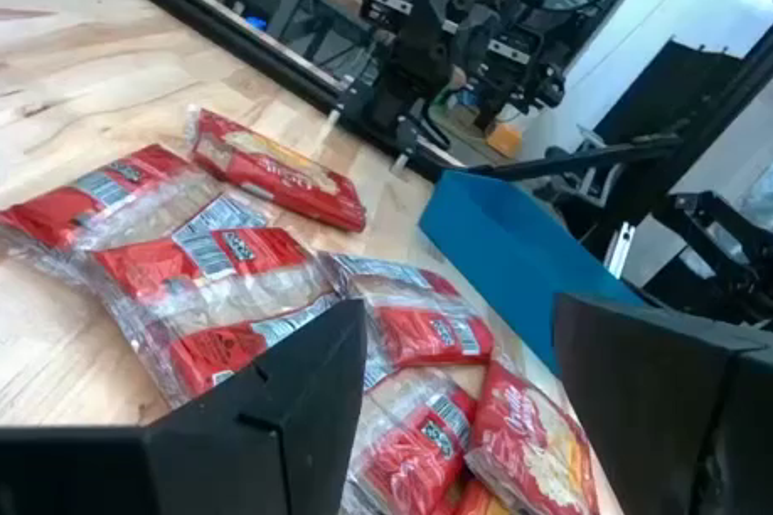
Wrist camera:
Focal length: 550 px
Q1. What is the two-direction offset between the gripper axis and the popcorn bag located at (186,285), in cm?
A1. left 12.6, down 7.3

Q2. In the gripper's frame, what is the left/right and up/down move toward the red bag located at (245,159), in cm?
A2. left 13.2, down 3.9

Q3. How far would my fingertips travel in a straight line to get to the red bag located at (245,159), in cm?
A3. 33.2

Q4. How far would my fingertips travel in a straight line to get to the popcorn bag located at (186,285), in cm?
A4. 21.7

